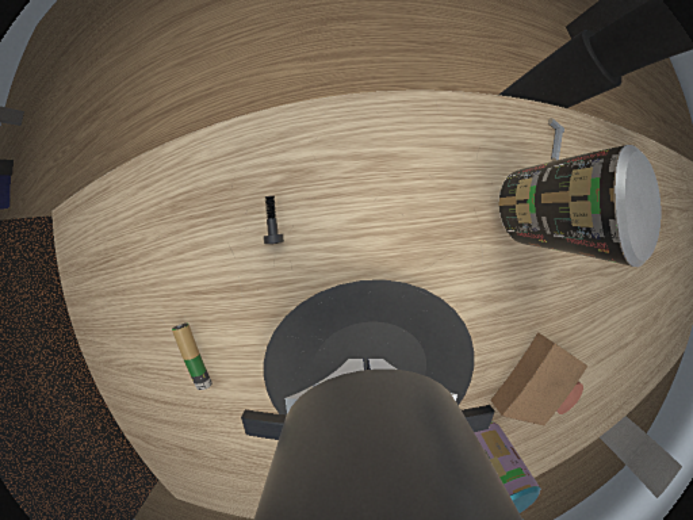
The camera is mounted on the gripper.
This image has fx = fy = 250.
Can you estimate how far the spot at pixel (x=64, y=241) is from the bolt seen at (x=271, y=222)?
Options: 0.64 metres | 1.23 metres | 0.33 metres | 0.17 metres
0.33 metres
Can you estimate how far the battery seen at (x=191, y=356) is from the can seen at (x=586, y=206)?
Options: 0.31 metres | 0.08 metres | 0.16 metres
0.31 metres
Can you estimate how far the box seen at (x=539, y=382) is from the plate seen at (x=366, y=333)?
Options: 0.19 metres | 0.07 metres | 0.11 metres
0.19 metres
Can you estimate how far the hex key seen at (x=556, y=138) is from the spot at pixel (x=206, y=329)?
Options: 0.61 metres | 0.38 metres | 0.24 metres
0.38 metres
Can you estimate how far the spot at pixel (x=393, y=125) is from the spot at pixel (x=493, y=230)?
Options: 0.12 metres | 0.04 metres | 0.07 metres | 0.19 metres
0.12 metres
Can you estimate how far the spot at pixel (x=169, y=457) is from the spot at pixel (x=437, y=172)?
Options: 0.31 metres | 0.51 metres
0.51 metres
